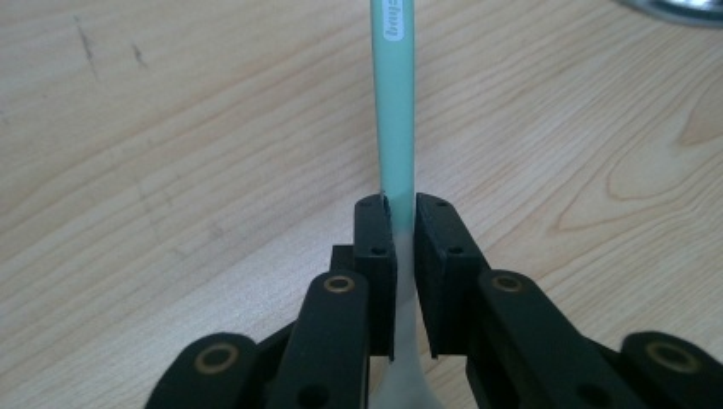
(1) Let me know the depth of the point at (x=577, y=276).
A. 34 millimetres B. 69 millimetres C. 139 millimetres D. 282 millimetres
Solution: C. 139 millimetres
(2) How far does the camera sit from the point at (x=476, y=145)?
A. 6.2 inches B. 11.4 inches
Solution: A. 6.2 inches
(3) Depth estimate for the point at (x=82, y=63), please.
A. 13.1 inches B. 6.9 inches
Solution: B. 6.9 inches
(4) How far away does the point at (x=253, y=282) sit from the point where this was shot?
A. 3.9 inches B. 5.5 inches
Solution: B. 5.5 inches
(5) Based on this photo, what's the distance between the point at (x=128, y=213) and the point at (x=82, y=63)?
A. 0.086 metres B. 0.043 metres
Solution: A. 0.086 metres
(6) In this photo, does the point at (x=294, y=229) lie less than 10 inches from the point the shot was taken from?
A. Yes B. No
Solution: A. Yes
